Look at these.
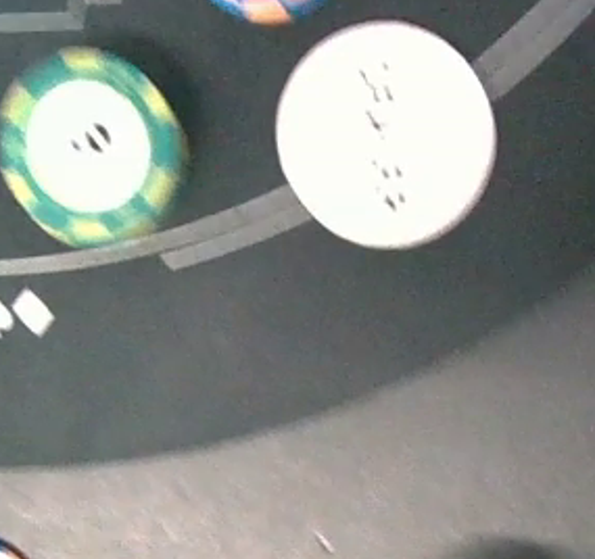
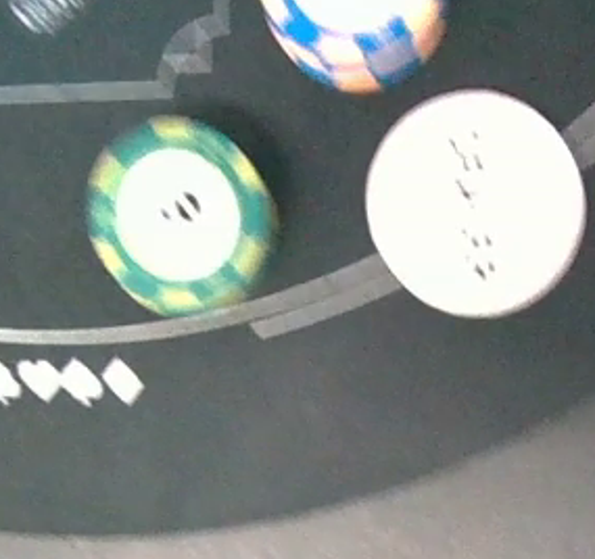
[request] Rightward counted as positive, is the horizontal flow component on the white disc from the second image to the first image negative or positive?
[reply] Negative
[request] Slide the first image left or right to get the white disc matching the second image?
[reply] Right
